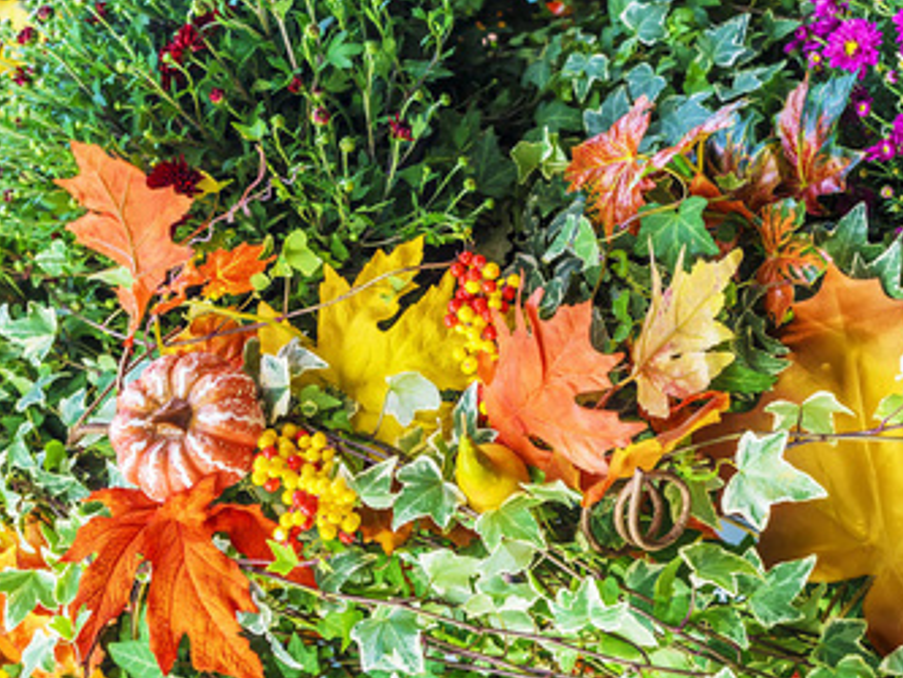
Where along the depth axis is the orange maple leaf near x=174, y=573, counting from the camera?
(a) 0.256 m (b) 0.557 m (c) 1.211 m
b
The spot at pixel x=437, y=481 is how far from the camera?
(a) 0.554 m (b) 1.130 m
a
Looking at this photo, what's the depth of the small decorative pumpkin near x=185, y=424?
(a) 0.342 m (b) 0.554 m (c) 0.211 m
b
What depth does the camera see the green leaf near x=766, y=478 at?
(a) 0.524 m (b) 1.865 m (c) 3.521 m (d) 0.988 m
a
